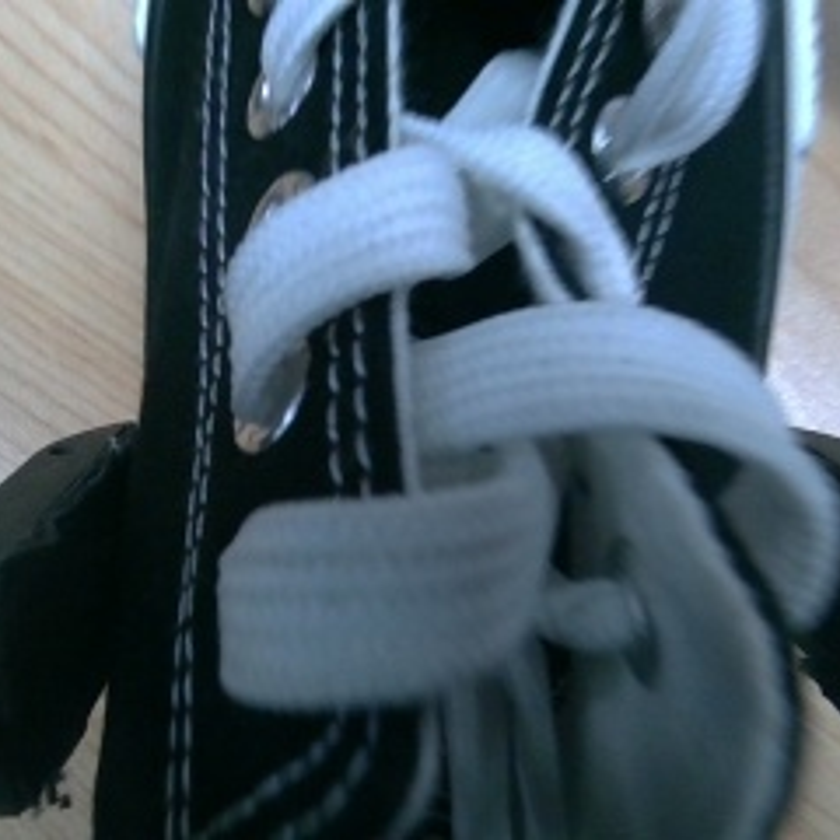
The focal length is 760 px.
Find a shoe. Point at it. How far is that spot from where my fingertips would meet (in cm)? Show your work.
Where the fingertips would meet: pixel (440, 463), depth ≈ 11.2 cm
Shoe: pixel (481, 568), depth ≈ 5.5 cm
Forward = object depth − fingertip depth = 5.5 − 11.2 = -5.7 cm
Right of the fingertips ≈ -0.2 cm
Down from the fingertips ≈ 0.4 cm
Straight-line distance = √(forward² + right² + down²) = √((-5.7)² + (-0.2)² + 0.4²) = 5.7 cm
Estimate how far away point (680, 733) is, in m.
0.06
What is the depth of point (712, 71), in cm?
7.1
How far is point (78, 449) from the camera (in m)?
0.09
